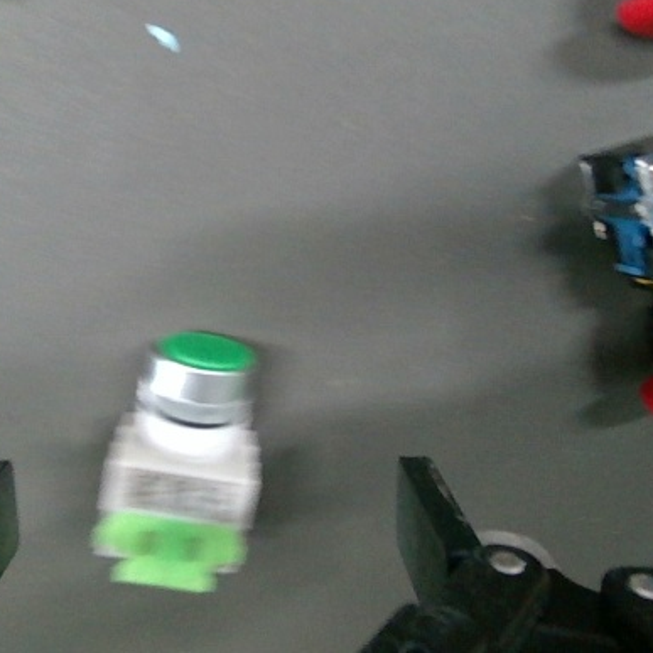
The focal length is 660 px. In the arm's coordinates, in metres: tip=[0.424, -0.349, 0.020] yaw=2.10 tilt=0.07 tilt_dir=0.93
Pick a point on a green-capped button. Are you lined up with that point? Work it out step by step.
Green-capped button: pixel (181, 468)
Spot straight below the gripper: (208, 497)
Offset right in the image: about -0.007 m
Offset up in the image: about 0.008 m
Image right, in the arm's axes = (cos(yaw), sin(yaw)) = (cos(2.10), sin(2.10)) = (-0.505, 0.863)
Image up, in the arm's axes = (-sin(yaw), cos(yaw)) = (-0.863, -0.505)
Move = offset right * image right + offset up * image up = -0.007 * (-0.505, 0.863) + 0.008 * (-0.863, -0.505) = (-0.003, -0.010) m
Goal = tip + move = (0.424, -0.349) + (-0.003, -0.010) = (0.421, -0.359) m
Distance to move = sqrt((-0.003)^2 + (-0.010)^2) = 0.010 m
Lined up (within 0.02 m)? 0.010 < 0.02, so yes
